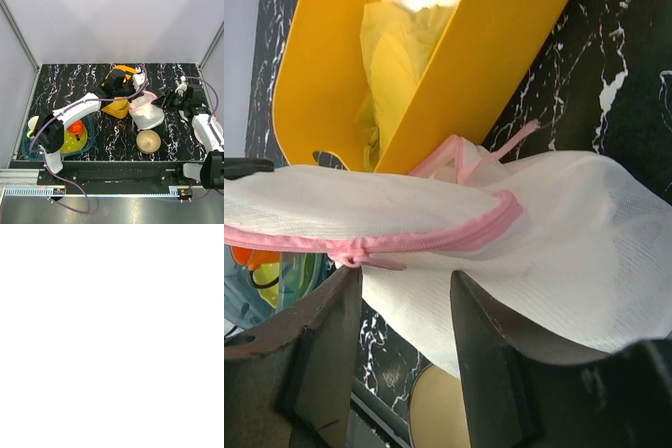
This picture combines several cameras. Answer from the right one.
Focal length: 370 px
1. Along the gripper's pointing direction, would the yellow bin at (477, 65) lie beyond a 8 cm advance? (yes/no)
yes
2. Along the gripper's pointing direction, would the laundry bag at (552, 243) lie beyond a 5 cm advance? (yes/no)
no
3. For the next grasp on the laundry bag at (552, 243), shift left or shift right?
right
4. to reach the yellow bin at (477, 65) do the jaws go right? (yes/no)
yes
